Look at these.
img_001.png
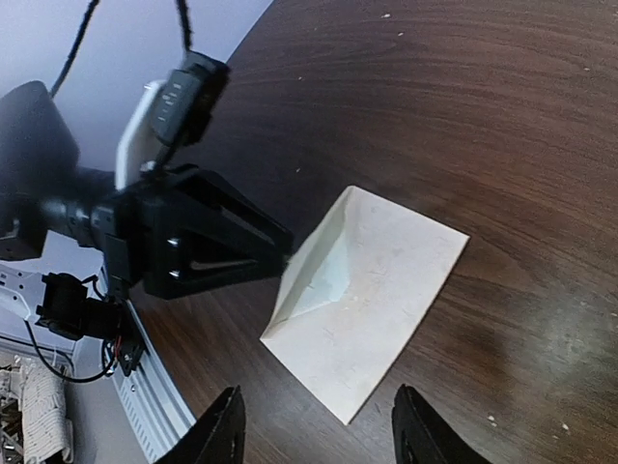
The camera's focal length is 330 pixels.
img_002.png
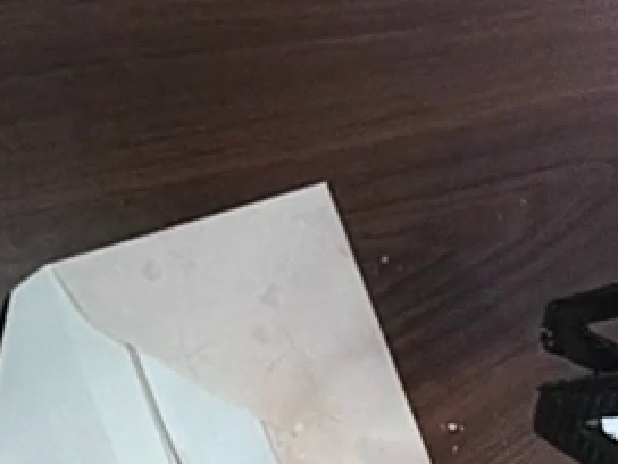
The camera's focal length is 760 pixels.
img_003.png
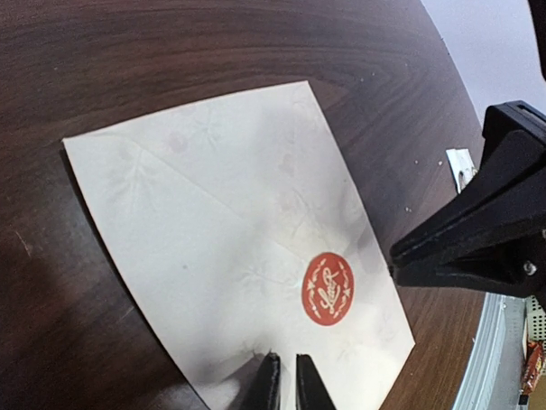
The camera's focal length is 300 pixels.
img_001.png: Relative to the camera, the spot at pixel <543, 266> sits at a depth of 17 cm.
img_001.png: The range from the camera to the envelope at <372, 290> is 24 cm.
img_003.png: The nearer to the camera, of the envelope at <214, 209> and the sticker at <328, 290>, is the envelope.
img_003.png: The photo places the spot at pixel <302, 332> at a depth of 11 cm.
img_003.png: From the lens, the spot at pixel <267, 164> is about 11 cm away.
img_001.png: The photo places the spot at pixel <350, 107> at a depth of 32 cm.
